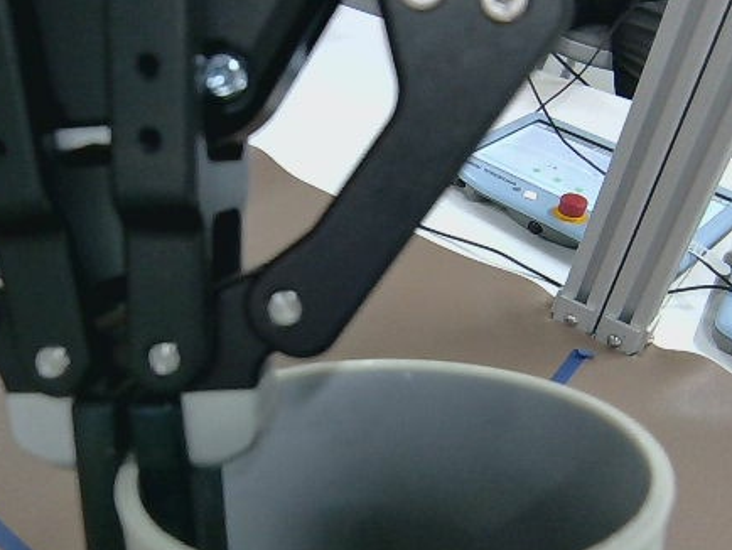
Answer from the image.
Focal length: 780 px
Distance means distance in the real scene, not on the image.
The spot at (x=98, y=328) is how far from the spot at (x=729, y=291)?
approx. 30.4 in

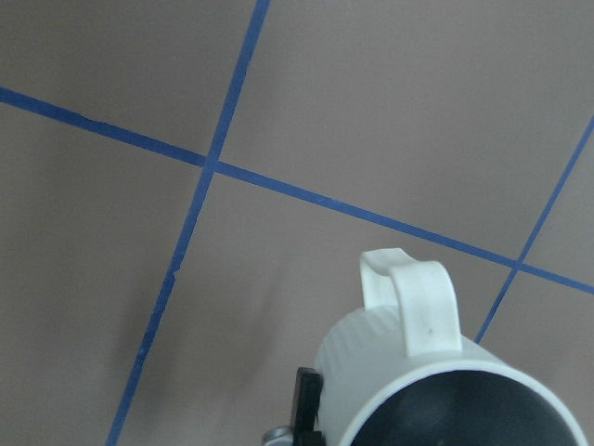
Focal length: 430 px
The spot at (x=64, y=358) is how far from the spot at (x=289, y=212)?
approx. 9.2 in

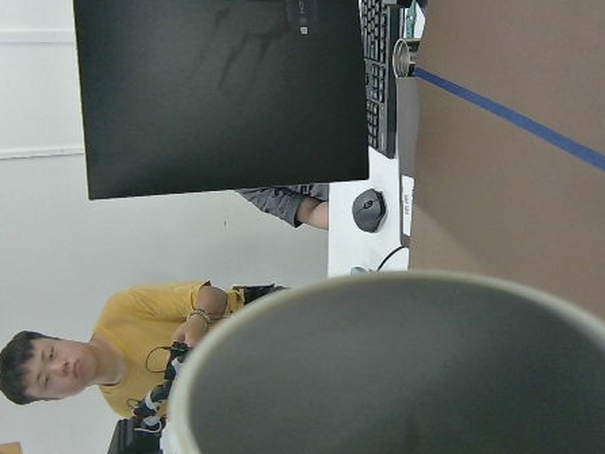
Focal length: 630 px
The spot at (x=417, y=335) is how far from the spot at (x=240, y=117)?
approx. 23.0 in

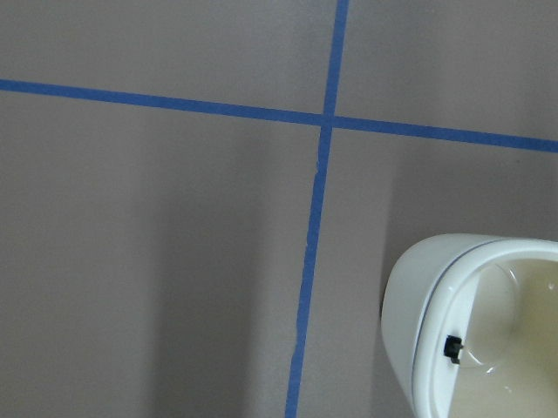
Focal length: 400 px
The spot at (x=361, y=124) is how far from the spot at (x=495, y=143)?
approx. 4.5 in

